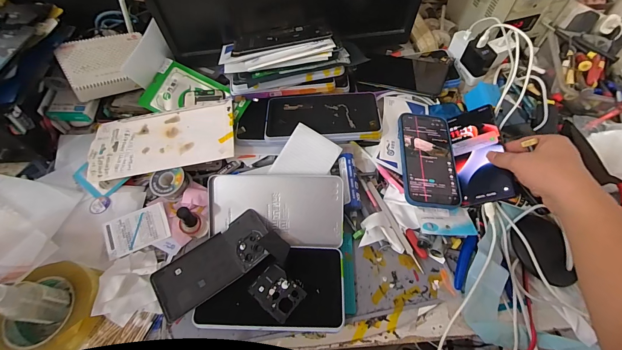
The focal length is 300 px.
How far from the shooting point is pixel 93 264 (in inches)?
16.49

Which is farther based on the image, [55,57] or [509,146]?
[55,57]

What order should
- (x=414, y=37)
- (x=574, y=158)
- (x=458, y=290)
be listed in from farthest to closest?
(x=414, y=37) → (x=458, y=290) → (x=574, y=158)

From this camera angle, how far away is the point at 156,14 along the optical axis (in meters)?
0.47

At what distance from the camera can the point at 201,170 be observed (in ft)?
1.61

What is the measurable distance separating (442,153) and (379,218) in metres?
0.14

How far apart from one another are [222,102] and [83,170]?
0.816ft

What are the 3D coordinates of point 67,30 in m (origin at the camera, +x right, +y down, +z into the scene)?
(-0.406, -0.241, 0.496)

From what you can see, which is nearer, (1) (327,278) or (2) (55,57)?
(1) (327,278)

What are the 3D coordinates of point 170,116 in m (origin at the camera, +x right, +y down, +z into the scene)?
(-0.239, -0.100, 0.506)

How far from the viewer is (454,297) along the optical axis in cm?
39.4

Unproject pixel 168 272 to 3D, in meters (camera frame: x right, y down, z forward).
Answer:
(-0.188, 0.129, 0.393)

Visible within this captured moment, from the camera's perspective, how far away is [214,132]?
0.48m

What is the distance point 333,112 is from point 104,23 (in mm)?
461

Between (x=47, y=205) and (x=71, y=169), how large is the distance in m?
0.07

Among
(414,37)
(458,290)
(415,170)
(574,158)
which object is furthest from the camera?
(414,37)

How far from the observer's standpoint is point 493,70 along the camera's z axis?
1.836 feet

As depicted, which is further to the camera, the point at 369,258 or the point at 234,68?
the point at 234,68

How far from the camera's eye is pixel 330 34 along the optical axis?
0.48m

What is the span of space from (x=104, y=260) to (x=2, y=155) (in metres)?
0.26

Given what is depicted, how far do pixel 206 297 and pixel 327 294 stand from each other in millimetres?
154

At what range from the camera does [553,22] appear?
23.03 inches

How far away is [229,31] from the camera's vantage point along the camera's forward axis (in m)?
0.55
